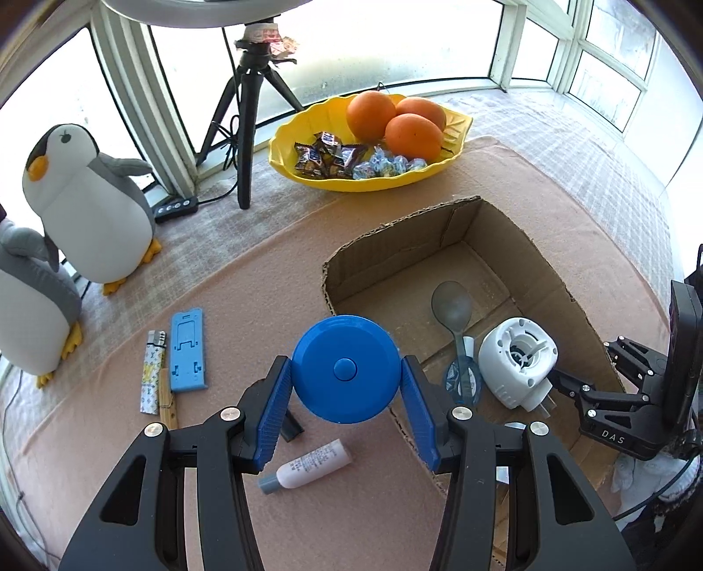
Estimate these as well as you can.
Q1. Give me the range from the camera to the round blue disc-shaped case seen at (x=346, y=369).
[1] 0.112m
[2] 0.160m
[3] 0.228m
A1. 1

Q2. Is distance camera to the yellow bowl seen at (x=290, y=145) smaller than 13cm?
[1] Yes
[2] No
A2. 2

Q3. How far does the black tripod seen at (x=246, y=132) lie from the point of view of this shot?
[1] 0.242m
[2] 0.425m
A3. 1

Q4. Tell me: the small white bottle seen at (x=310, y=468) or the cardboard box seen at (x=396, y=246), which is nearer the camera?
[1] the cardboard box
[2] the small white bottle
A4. 2

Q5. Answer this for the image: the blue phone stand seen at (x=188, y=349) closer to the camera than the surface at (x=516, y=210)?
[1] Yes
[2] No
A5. 1

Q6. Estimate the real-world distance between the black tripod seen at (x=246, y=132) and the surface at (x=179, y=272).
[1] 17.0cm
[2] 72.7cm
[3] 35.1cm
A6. 1

